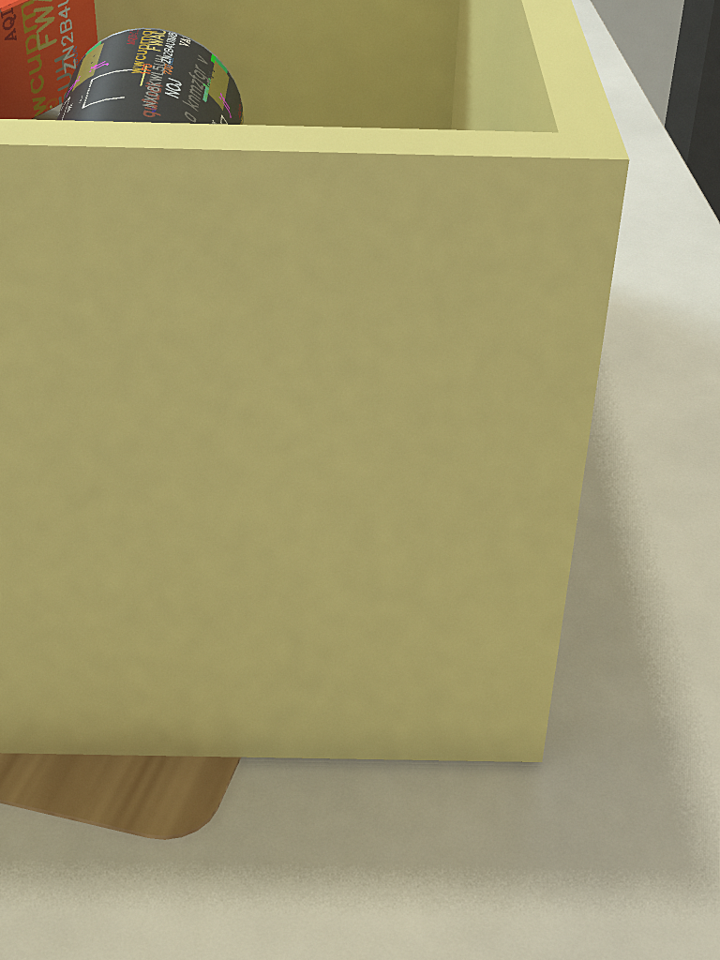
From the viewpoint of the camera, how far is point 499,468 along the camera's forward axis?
12.93 inches

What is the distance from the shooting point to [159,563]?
1.131 feet

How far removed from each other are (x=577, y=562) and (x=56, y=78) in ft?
0.733

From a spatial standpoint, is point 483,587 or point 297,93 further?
point 297,93

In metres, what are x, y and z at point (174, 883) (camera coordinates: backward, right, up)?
(-0.352, -0.045, -0.097)

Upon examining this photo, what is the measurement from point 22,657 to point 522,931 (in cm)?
13.9

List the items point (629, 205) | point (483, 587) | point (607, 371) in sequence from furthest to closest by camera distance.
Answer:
point (629, 205)
point (607, 371)
point (483, 587)

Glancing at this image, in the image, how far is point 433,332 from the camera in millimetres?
308

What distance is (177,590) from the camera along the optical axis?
350mm

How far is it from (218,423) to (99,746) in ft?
0.356

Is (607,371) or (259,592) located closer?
(259,592)

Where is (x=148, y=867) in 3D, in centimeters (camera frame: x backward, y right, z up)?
(-35.6, -5.2, -9.5)

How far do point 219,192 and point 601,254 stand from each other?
7.8 centimetres

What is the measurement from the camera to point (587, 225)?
29.3 centimetres

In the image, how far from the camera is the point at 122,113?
39.0 centimetres

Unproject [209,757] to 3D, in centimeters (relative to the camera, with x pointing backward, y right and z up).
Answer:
(-38.3, -4.0, -7.3)

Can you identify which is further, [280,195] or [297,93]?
[297,93]

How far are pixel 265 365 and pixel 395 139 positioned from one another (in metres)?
0.056

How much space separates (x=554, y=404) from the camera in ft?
1.044

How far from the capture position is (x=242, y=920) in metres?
0.344

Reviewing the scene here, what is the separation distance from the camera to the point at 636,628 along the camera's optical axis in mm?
431

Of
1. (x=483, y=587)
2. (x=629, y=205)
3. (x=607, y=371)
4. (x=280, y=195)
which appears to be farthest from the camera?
(x=629, y=205)
